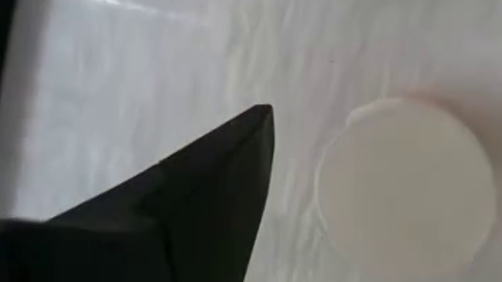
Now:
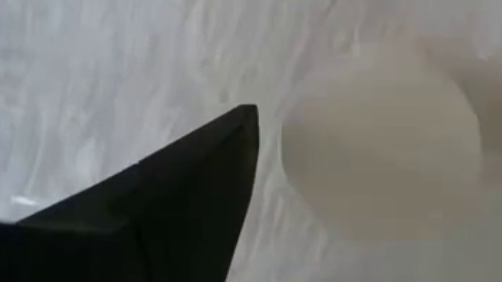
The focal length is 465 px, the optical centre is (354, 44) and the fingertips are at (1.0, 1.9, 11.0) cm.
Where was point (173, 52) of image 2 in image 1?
[215, 93]
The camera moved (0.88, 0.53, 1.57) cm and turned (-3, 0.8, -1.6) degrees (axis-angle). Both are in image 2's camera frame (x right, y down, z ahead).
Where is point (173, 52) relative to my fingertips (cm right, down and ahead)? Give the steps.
Same point in image 1: (215, 93)
Lens distortion: small
Without the rotation = (215, 93) rotated by (3, -0.8, 1.6) degrees = (207, 65)
Shift in x = 207 - 173 = 34 px
Pixels from centre = 207 - 354 = -147 px
Depth = (focal length · move right - pixels from centre · move ahead) / shift = (465 · 0.88 - (-147) · 1.57) / 34 = (409.2 - (-230.79)) / 34 = 639.99 / 34 = 18.8 cm
Right of the camera = (x - centre x) · depth / focal length = (173 - 354) · 18.8 / 465 = -7.3 cm
Down from the camera = (y - centre y) · depth / focal length = (52 - 44) · 18.8 / 465 = 0.3 cm
From the fingertips = (right, down, depth) - fingertips = (-7.3, 0.3, 18.8) - (1.0, 1.9, 11.0) = (-8.3, -1.6, 7.8) cm
Between the fingers? no
